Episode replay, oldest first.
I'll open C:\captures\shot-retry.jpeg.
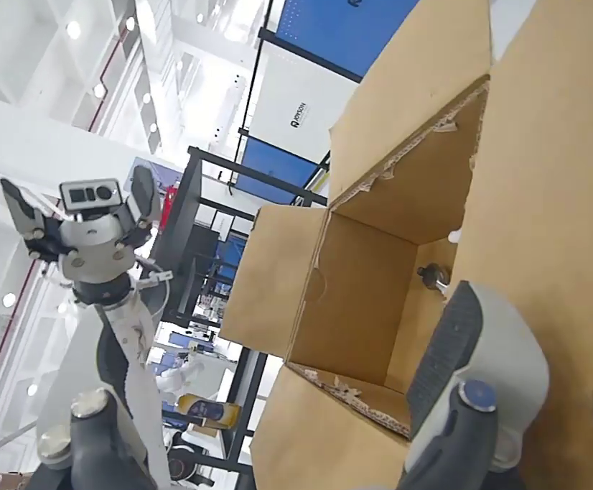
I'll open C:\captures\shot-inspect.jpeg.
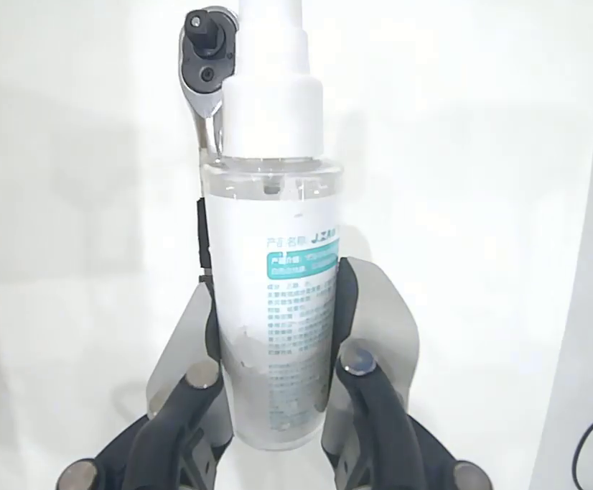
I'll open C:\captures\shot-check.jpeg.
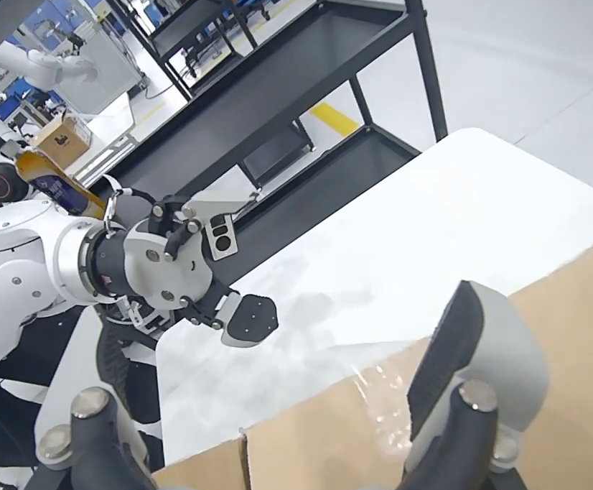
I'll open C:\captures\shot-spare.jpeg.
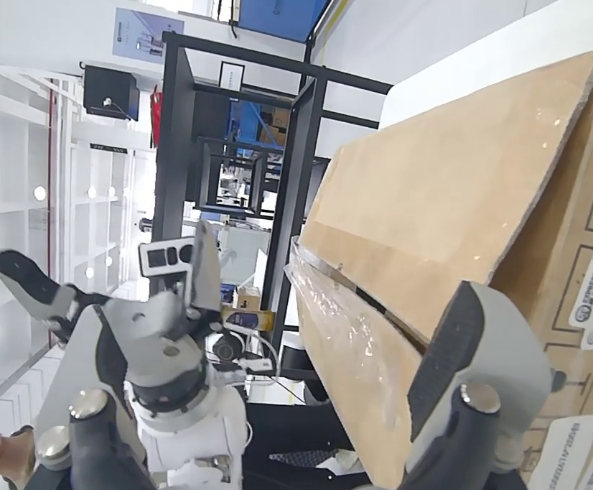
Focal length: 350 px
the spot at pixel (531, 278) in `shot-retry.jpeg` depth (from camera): 5.5 inches.
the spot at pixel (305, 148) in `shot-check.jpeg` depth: 59.3 inches.
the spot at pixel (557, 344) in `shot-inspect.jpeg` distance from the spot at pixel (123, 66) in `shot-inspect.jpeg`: 10.1 inches.
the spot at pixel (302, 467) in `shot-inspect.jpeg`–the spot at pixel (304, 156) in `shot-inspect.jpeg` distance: 7.0 inches.
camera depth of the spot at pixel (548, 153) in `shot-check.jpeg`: 43.9 inches.
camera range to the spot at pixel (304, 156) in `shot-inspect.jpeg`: 3.4 inches.
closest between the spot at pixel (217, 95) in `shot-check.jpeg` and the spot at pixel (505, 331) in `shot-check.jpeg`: The spot at pixel (505, 331) in `shot-check.jpeg`.
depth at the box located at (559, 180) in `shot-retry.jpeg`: 5.6 inches.
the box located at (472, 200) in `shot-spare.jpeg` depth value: 5.8 inches.
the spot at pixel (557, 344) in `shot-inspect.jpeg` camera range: 6.3 inches.
